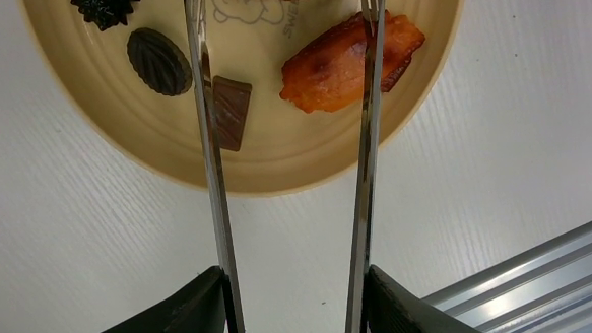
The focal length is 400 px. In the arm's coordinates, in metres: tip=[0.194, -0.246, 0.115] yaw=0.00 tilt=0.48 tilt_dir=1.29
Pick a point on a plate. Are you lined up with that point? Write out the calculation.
Plate: pixel (292, 151)
Where the gripper would land: (275, 201)
Offset right in the picture ≈ 0.012 m
Offset up in the picture ≈ 0.024 m
Picture right, in the arm's axes = (cos(yaw), sin(yaw)) = (cos(0.00), sin(0.00)) = (1.000, 0.000)
Picture up, in the arm's axes = (-sin(yaw), cos(yaw)) = (0.000, 1.000)
Move = offset right × picture right + offset up × picture up = 0.012 × (1.000, 0.000) + 0.024 × (0.000, 1.000) = (0.012, 0.024) m
Goal = tip + move = (0.194, -0.246) + (0.012, 0.024) = (0.206, -0.222) m
Length of the move = √(0.012² + 0.024²) = 0.027 m
Lined up (within 0.02 m)? 0.027 ≥ 0.02, so no
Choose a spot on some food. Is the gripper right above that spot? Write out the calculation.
Food: pixel (157, 60)
Where the gripper would land: (275, 201)
Offset right in the picture ≈ -0.055 m
Offset up in the picture ≈ 0.075 m
Picture right, in the arm's axes = (cos(yaw), sin(yaw)) = (cos(0.00), sin(0.00)) = (1.000, 0.000)
Picture up, in the arm's axes = (-sin(yaw), cos(yaw)) = (0.000, 1.000)
Move = offset right × picture right + offset up × picture up = -0.055 × (1.000, 0.000) + 0.075 × (0.000, 1.000) = (-0.055, 0.075) m
Goal = tip + move = (0.194, -0.246) + (-0.055, 0.075) = (0.139, -0.171) m
Length of the move = √((-0.055)² + 0.075²) = 0.093 m
Lined up (within 0.02 m)? 0.093 ≥ 0.02, so no
